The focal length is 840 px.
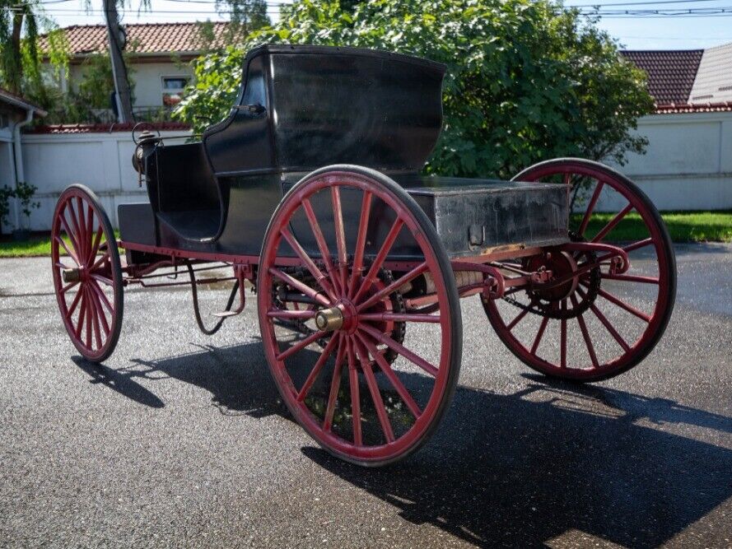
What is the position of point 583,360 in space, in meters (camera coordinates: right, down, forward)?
(1.47, 0.58, 5.70)

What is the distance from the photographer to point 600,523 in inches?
129

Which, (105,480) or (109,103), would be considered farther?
(109,103)

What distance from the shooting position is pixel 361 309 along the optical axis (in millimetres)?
3816

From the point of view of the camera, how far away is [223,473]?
3.91 metres

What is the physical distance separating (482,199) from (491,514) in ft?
4.87

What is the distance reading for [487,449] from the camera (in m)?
4.12

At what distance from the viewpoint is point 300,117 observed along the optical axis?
4.63 m

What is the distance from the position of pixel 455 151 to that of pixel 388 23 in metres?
2.04

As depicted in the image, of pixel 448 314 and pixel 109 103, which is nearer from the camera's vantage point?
pixel 448 314

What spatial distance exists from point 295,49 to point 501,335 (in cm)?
223

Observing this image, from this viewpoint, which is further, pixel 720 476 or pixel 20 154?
pixel 20 154

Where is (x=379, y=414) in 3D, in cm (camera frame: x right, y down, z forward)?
(6, 62, 370)

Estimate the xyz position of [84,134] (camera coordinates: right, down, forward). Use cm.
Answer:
(-614, -305, 1827)

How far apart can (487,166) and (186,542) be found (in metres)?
8.91

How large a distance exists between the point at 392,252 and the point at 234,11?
22.2 m

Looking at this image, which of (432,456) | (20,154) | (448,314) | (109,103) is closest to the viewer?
(448,314)

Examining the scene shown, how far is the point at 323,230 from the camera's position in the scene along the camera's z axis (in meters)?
4.26

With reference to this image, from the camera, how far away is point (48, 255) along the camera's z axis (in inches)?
532

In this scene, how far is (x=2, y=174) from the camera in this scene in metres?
17.6

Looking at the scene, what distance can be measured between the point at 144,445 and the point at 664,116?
54.9 ft

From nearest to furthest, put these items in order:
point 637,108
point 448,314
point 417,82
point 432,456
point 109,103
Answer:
point 448,314
point 432,456
point 417,82
point 637,108
point 109,103

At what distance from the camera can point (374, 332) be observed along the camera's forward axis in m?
3.76
